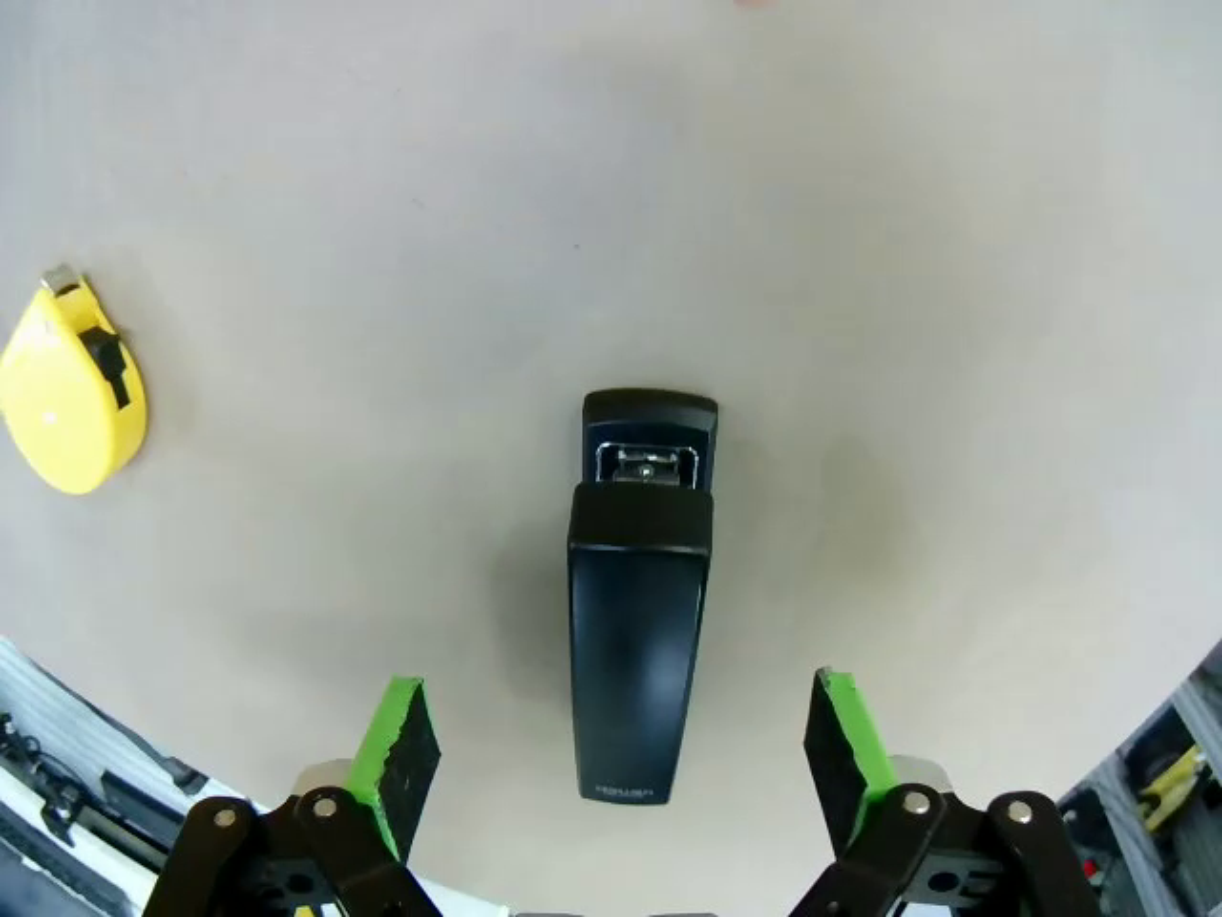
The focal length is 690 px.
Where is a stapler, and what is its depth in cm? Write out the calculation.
Location: (644, 602)
Opposite edges: (568, 591), (705, 601)
Span in the image = sqrt((705 - 568)**2 + (601 - 591)**2) = 137 px
Real span ~ 2.6 cm
Distance from the camera = focal length * real span / span in the image = 690 * 2.6 / 137 = 13.1 cm
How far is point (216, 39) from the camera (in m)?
0.13
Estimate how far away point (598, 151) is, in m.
0.14
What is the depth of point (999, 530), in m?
0.18
